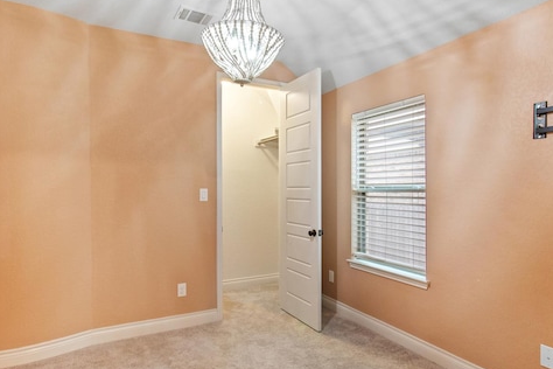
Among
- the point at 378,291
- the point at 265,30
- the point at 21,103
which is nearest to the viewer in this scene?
the point at 265,30

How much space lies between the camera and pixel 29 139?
259cm

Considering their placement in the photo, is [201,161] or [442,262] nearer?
[442,262]

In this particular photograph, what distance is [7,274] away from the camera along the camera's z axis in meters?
2.52

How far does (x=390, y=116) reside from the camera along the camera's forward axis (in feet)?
10.1

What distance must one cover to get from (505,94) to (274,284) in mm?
3319

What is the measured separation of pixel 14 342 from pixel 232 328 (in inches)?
62.7

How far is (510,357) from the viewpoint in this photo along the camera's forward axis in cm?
217

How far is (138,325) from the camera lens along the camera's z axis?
3039mm

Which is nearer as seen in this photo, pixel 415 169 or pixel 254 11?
pixel 254 11

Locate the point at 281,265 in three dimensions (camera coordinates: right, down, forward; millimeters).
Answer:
(49, 800, 3683)

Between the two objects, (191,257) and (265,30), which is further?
(191,257)

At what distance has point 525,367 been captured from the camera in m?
2.10

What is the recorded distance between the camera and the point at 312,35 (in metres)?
3.09

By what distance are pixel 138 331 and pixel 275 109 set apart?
296 cm

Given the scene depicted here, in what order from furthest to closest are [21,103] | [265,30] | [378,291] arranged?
[378,291], [21,103], [265,30]

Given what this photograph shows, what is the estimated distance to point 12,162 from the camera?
2.53m

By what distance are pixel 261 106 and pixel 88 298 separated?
287 cm

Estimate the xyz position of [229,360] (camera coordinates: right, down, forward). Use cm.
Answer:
(-34, 125, 263)

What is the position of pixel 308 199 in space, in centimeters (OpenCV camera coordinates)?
(27, 13, 324)

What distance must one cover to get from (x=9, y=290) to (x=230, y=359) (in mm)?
1599

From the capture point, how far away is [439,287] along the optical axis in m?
2.60

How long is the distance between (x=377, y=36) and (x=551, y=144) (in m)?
1.39
